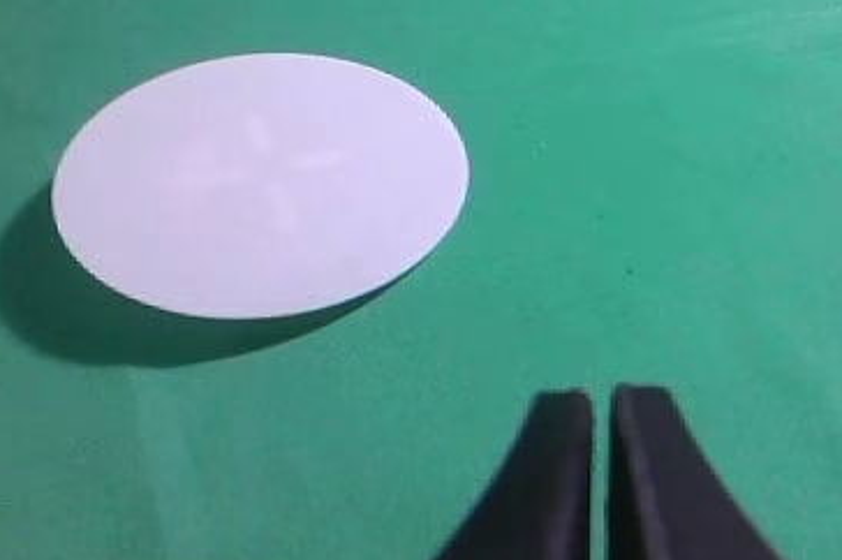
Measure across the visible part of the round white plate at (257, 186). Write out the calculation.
True size ≈ 11.7 cm
Opposite edges: (55, 208), (466, 163)
Size in the image = √((466 − 55)² + (208 − 163)²) = 413 px
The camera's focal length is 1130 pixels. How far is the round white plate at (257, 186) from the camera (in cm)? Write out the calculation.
Distance from the camera = focal length × true size / size in the image = 1130 × 11.7 / 413 = 32.0 cm
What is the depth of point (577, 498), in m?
0.093
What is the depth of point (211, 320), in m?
0.308
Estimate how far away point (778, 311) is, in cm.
30.1
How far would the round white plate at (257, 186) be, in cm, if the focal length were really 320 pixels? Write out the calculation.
Distance from the camera = focal length × true size / size in the image = 320 × 11.7 / 413 = 9.1 cm
